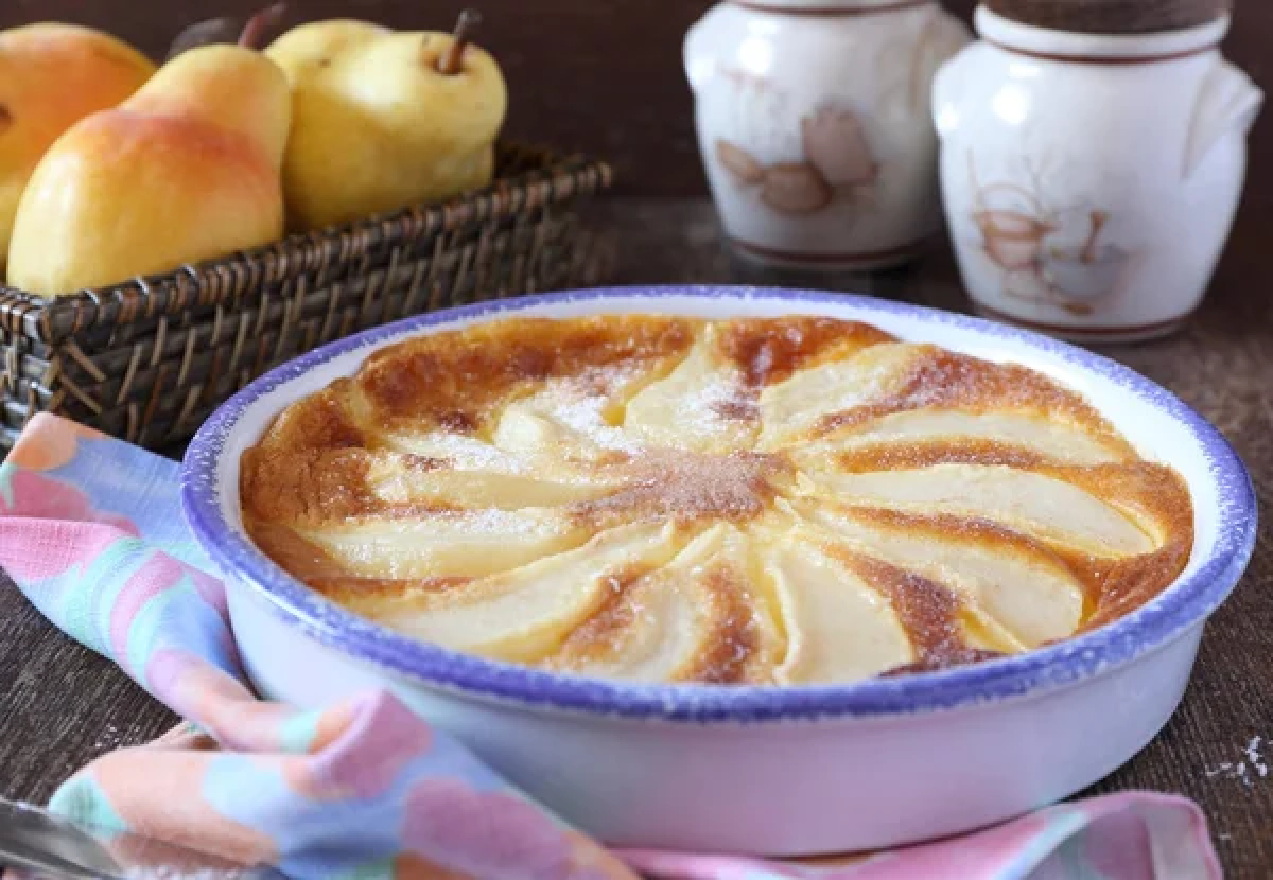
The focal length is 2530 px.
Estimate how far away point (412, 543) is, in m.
0.678
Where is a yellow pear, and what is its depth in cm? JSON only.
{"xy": [385, 117], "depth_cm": 88.4}
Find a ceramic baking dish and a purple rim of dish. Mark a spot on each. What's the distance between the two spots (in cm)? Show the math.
Ceramic baking dish: at (760, 736), depth ≈ 58.5 cm
Purple rim of dish: at (733, 702), depth ≈ 57.7 cm
Offset across the image ≈ 1.1 cm
Depth offset = 58.5 - 57.7 = 0.8 cm
Straight-line distance = sqrt(offset across the image^2 + depth offset^2) = sqrt(1.1^2 + 0.8^2) = 1.4 cm
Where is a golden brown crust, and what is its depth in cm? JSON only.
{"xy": [692, 482], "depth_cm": 70.7}
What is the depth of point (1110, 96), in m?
0.881
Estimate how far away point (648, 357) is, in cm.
80.5
